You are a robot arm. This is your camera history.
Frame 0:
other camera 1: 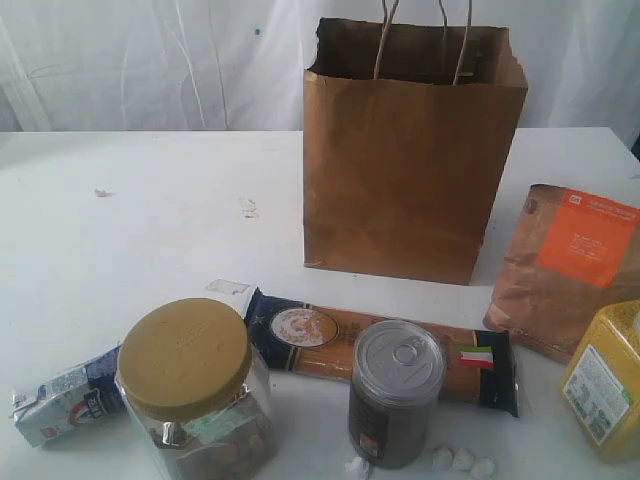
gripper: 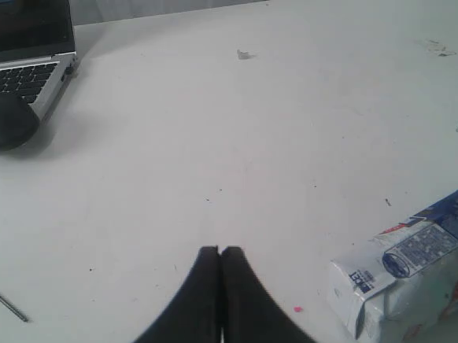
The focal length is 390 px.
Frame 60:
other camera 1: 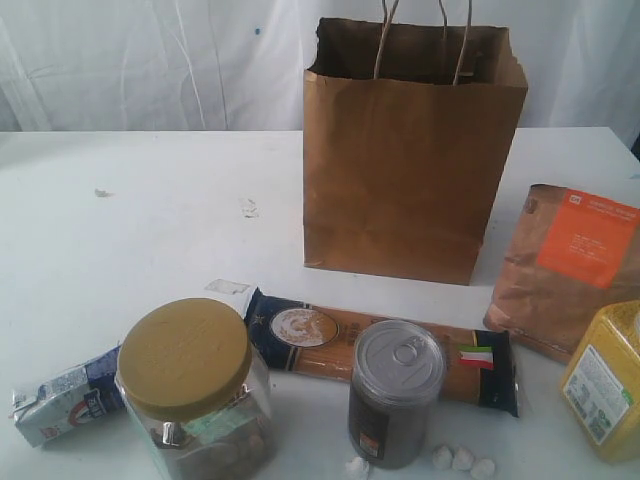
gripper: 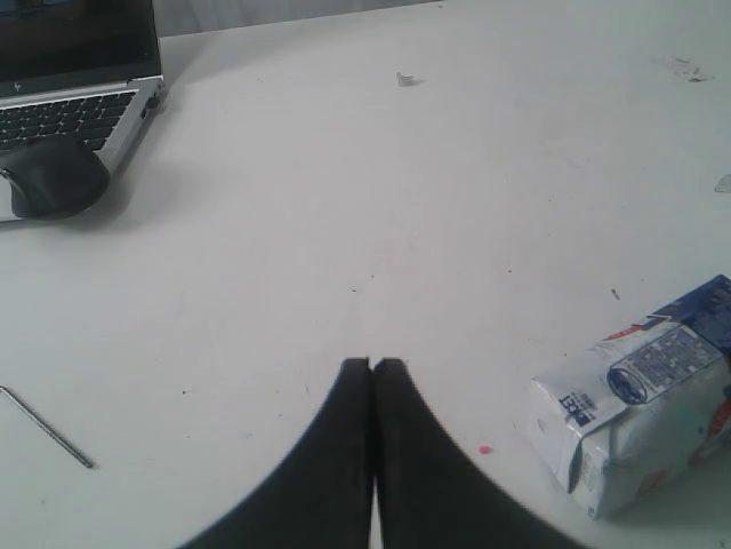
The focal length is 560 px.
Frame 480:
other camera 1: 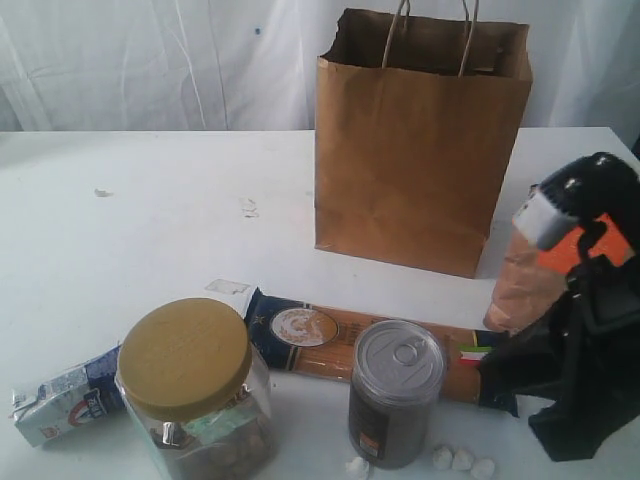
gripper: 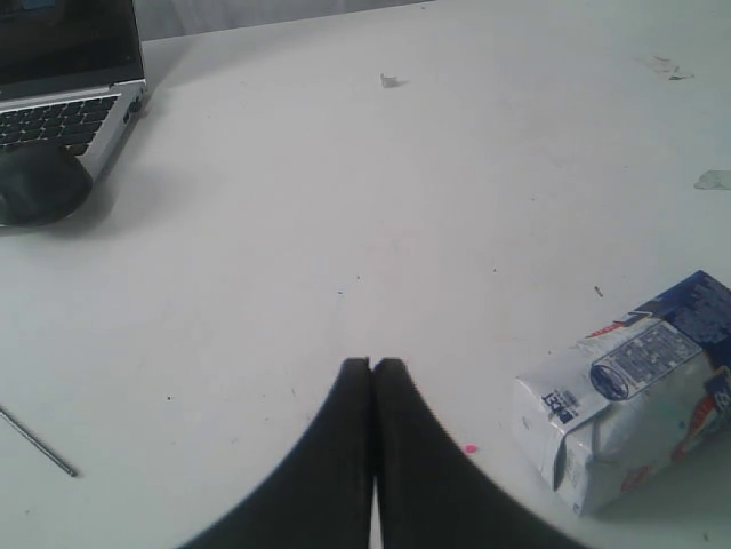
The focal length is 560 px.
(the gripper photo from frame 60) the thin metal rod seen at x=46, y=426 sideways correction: 16 centimeters left
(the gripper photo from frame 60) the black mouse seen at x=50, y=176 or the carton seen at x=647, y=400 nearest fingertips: the carton
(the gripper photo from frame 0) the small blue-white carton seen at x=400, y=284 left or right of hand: right
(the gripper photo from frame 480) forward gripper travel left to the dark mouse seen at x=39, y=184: 28 centimeters
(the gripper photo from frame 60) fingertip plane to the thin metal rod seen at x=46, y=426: 13 centimeters
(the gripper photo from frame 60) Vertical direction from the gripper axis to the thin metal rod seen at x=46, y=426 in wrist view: down
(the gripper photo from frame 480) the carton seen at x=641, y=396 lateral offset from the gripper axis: 9 centimeters right
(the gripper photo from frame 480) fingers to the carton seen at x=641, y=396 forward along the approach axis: 6 centimeters
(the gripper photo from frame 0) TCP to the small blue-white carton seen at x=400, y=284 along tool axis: 6 centimeters
